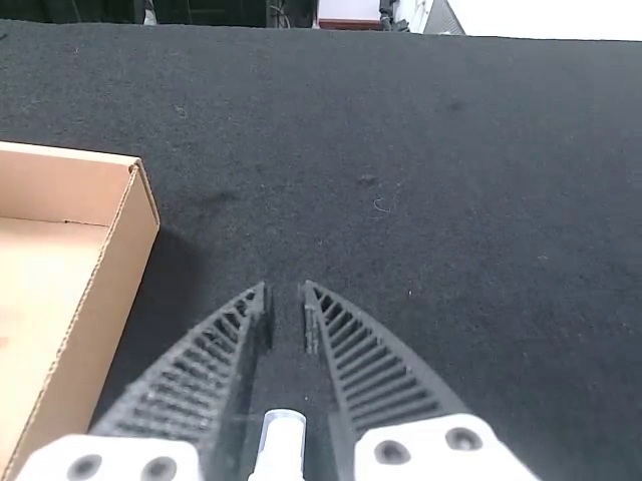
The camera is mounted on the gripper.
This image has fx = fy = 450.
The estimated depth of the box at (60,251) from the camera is 23.8 cm.
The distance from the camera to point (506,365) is 22.0 cm.
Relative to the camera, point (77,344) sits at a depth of 17.4 cm.
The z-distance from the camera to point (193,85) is 33.2 cm.
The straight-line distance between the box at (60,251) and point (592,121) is 36.5 cm.
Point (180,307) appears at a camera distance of 22.5 cm.
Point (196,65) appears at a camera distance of 34.6 cm.
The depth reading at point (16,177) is 22.8 cm.
